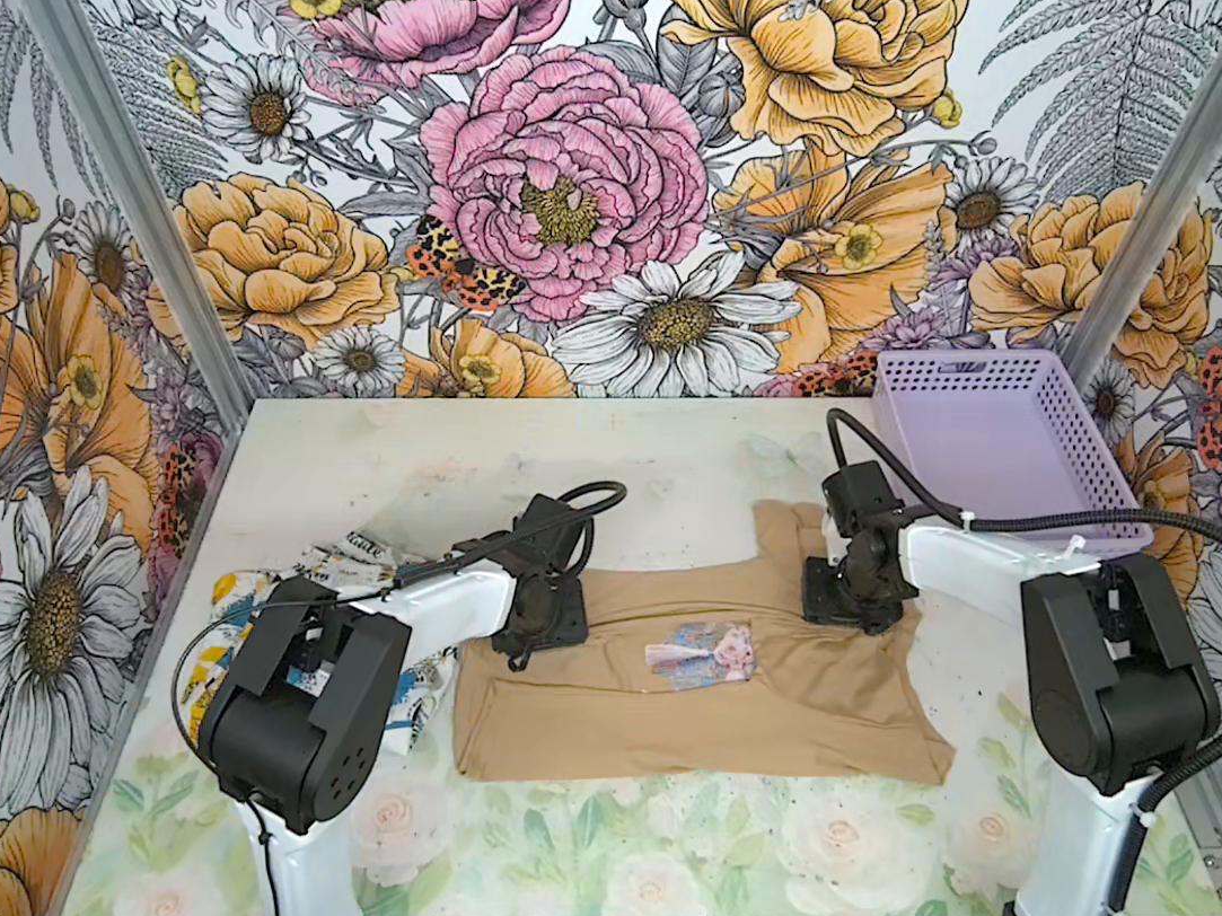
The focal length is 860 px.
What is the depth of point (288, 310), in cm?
115.5
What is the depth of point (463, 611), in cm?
64.6
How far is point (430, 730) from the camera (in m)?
0.918
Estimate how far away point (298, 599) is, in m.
0.542
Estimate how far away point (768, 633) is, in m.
1.001
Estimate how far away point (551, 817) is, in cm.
86.9
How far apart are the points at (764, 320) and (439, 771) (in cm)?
70.5
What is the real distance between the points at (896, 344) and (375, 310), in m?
0.722
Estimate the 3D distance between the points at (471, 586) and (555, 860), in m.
0.337
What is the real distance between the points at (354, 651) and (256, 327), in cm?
80.3
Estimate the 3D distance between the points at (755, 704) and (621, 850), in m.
0.210
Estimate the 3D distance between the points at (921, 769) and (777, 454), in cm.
45.9
